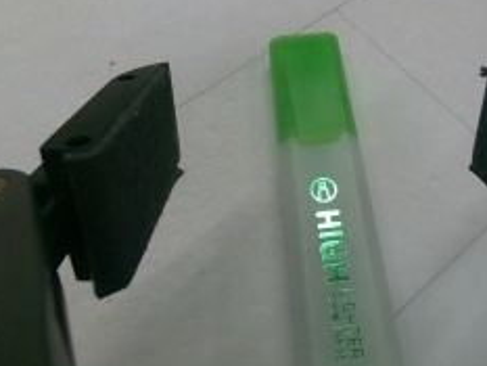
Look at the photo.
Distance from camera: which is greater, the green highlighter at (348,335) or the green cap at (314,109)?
green cap
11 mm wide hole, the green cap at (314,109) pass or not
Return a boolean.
false
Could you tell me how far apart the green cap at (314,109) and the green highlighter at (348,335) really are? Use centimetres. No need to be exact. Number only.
6
